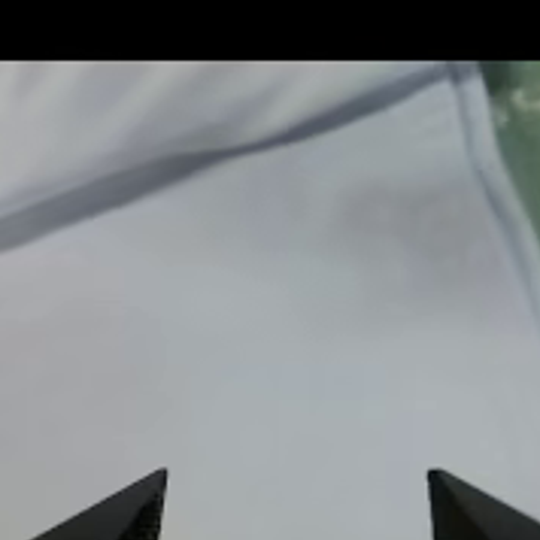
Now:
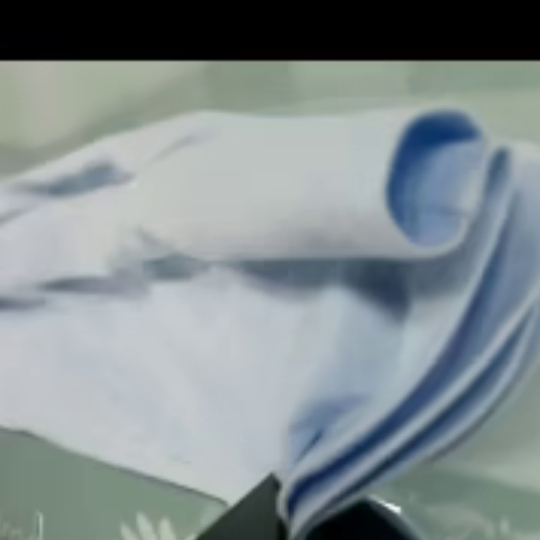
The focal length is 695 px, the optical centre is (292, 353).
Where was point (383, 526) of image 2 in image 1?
on the gripper
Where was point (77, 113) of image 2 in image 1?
out of view
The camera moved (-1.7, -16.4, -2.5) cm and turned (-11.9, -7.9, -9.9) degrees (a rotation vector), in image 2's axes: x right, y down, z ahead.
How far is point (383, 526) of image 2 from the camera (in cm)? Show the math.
In image 1: it moves with the camera, so can't triangulate
Depth ≈ 15.2 cm
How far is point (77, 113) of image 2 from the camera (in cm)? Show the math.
In image 1: out of view, so can't triangulate
Depth ≈ 29.6 cm
